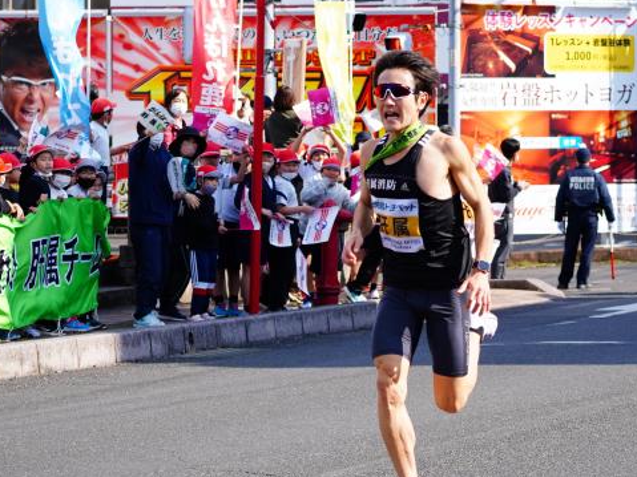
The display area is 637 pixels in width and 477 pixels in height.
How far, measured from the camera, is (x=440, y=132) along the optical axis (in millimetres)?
8177

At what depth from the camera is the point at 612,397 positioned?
1196 cm

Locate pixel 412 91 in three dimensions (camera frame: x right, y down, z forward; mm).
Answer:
(415, -648, 7912)

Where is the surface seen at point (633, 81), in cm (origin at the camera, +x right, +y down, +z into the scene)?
(537, -267, 3057)

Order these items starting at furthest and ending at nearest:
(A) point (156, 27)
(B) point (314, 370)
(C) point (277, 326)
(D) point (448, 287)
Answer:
1. (A) point (156, 27)
2. (C) point (277, 326)
3. (B) point (314, 370)
4. (D) point (448, 287)

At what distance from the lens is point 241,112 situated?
21.9 meters

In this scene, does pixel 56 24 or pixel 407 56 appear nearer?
pixel 407 56

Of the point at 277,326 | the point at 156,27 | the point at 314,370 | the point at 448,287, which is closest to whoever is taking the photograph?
the point at 448,287

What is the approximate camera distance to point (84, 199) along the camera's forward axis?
17.2m

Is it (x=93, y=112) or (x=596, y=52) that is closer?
(x=93, y=112)

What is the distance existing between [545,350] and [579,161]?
972 centimetres

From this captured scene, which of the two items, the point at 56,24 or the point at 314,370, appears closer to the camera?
the point at 314,370

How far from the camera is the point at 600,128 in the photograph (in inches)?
1200

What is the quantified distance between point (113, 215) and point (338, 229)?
16.5ft

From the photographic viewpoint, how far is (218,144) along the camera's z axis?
59.5 feet

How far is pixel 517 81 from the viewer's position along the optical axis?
30.5 m

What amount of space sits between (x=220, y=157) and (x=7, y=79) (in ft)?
38.9

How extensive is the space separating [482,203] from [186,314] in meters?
10.4

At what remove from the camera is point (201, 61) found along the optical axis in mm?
21237

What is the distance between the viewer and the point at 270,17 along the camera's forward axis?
2772 centimetres

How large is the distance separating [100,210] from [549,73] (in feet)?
48.2

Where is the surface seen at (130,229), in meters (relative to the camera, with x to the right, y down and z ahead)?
(-1.76, -0.09, 17.03)

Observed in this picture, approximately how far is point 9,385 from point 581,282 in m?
11.5
